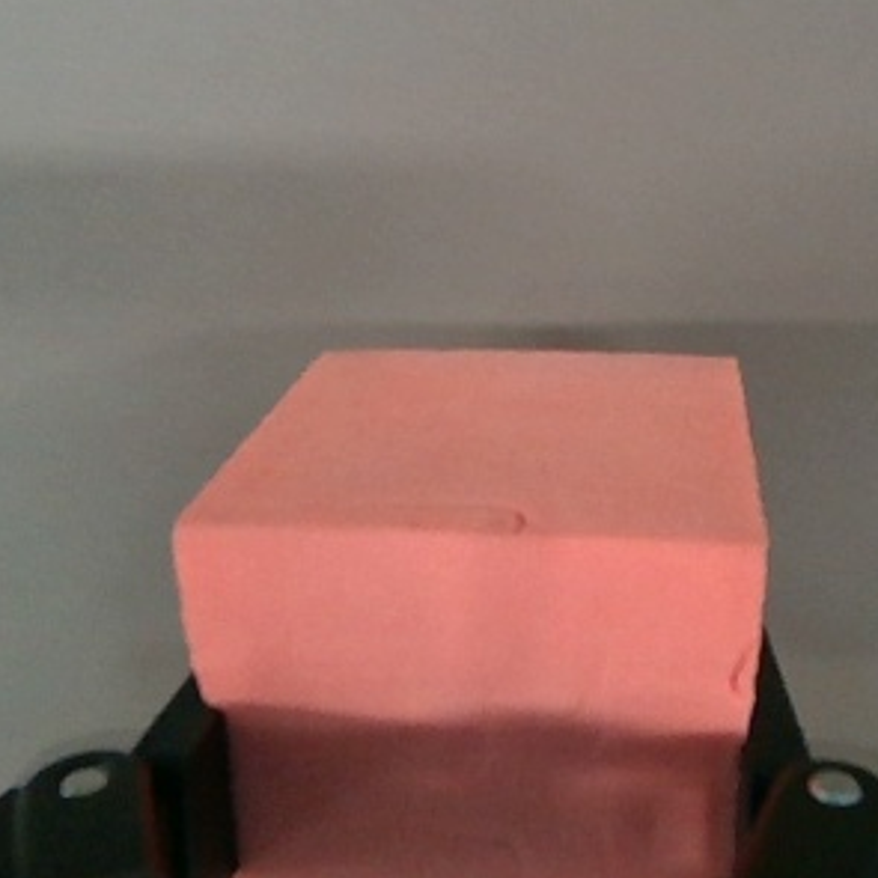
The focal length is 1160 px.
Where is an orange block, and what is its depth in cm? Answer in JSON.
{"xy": [471, 572], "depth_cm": 11.5}
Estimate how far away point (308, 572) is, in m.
0.12
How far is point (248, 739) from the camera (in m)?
0.12
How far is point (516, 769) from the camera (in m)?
0.12
